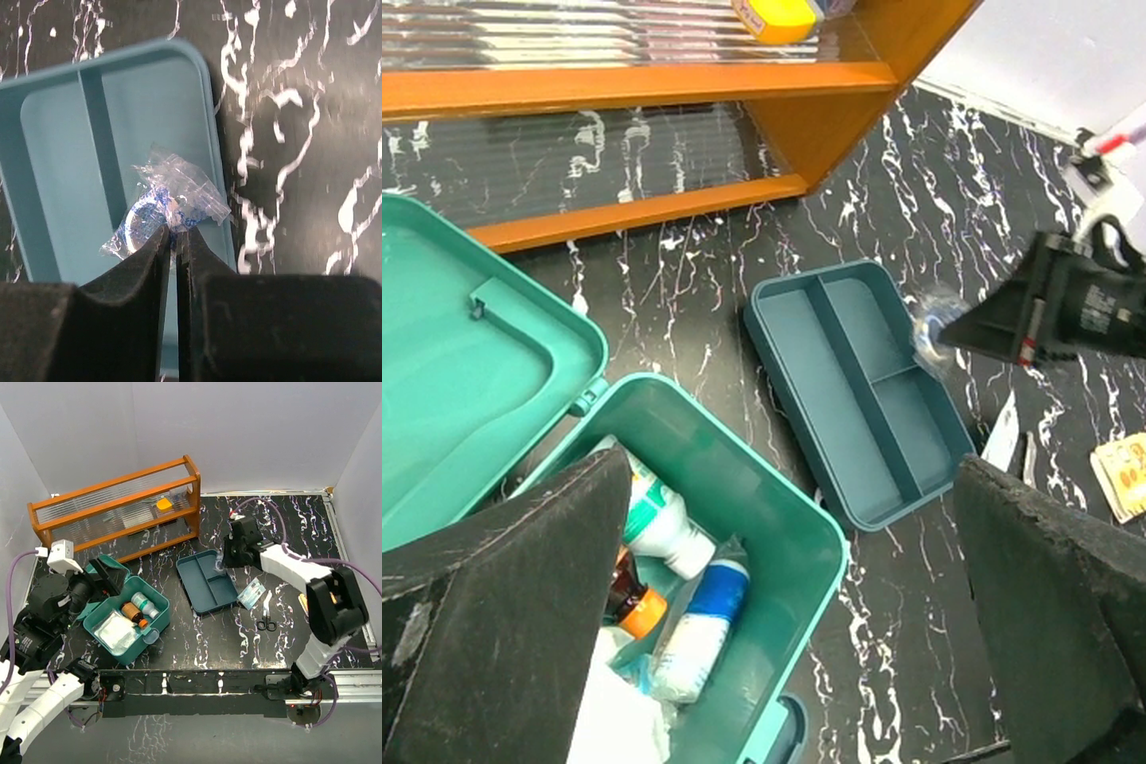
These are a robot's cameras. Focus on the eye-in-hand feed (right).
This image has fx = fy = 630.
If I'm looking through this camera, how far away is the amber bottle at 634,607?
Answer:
35.7 cm
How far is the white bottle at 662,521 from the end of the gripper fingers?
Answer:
24.7 cm
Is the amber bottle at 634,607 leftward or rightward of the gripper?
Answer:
Left
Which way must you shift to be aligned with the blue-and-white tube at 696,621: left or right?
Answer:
Left
